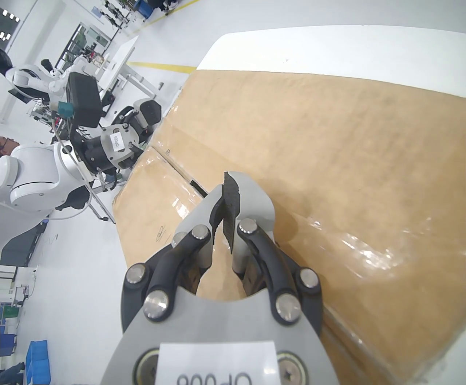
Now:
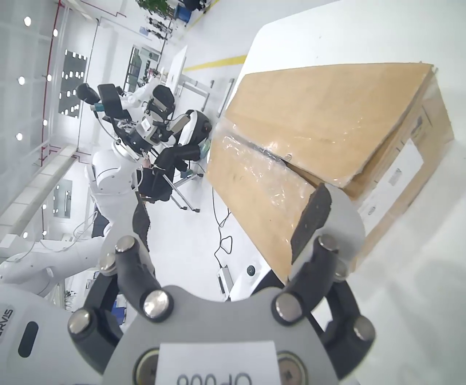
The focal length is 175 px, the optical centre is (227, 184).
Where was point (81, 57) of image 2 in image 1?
[12, 17]
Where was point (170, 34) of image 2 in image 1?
[126, 24]
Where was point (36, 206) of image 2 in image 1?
out of view
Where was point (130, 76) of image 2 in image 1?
[68, 53]
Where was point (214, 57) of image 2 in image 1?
[169, 60]
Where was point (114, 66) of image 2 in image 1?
[51, 38]
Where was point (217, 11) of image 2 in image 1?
[180, 17]
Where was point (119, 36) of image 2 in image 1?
[66, 8]
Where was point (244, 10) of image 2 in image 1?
[208, 25]
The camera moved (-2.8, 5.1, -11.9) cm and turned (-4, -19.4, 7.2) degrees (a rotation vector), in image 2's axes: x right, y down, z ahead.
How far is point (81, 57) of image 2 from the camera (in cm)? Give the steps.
Match in image 1: (12, 17)
Lens distortion: too large to triangulate
Estimated depth ≈ 532.3 cm
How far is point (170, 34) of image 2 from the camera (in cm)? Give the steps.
Match in image 1: (126, 24)
Lens distortion: too large to triangulate
Estimated depth ≈ 550.5 cm
